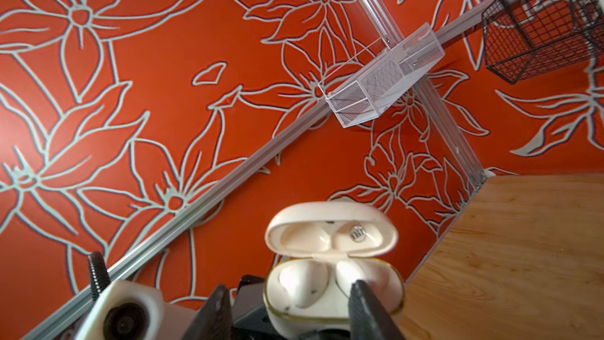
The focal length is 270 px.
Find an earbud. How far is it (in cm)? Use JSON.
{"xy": [305, 274], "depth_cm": 10.0}
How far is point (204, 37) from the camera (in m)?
0.622
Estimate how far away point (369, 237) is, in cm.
11.4
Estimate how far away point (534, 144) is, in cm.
65.4
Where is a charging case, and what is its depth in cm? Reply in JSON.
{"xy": [331, 232], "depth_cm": 11.4}
